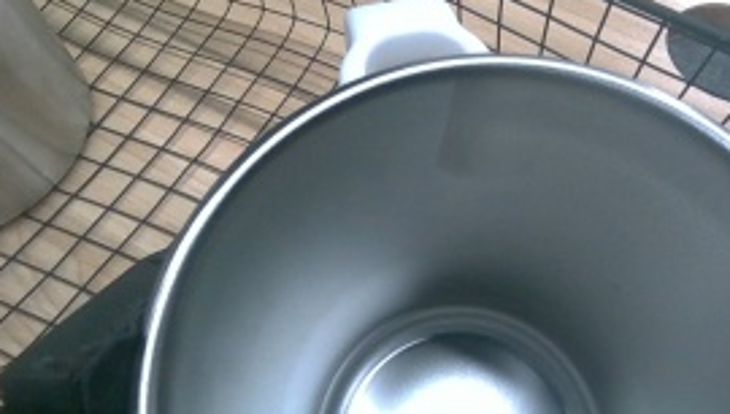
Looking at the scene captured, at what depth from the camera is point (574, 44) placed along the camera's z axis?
21.8 cm

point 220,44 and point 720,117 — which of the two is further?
point 220,44

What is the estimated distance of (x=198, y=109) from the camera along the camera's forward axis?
0.21 m

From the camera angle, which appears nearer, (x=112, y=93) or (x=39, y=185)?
(x=39, y=185)

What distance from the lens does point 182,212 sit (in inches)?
7.74

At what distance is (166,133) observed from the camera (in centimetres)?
21.1

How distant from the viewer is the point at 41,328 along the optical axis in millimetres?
183

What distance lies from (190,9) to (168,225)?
92mm

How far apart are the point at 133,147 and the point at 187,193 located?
2.7 centimetres

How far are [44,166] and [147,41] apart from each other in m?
0.06

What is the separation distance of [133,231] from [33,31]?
6.4 cm

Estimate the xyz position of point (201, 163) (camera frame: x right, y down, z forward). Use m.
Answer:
(-0.053, -0.014, 0.204)

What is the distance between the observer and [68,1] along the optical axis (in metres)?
0.25

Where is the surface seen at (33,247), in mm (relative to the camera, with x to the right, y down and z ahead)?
(-101, 13, 195)

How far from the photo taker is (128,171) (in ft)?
0.67

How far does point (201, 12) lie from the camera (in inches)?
9.30
